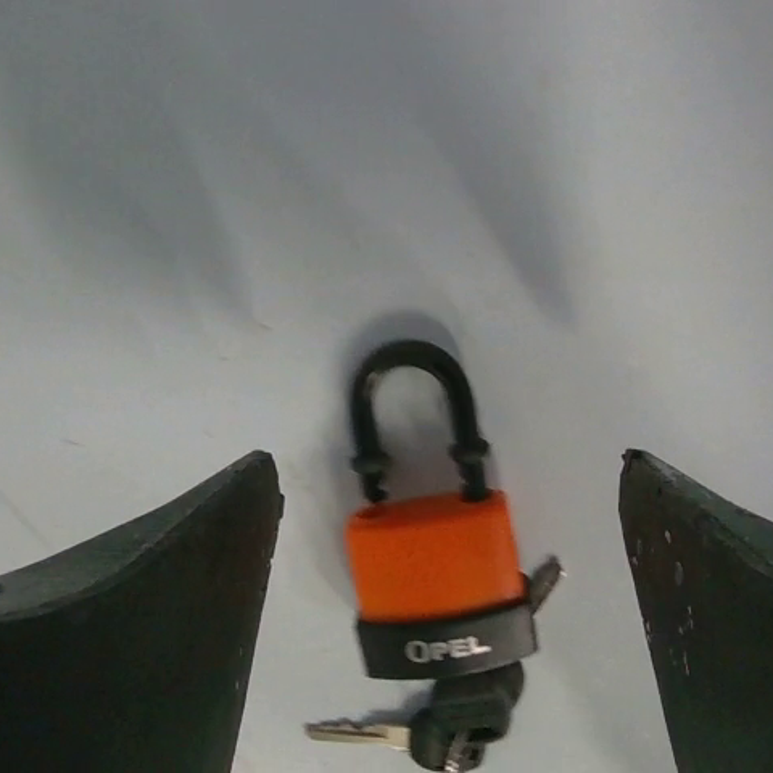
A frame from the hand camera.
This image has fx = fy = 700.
| the padlock observed depth | 6.7 in |
| the padlock est. width | 1.6 in |
| the padlock actual length | 3.3 in |
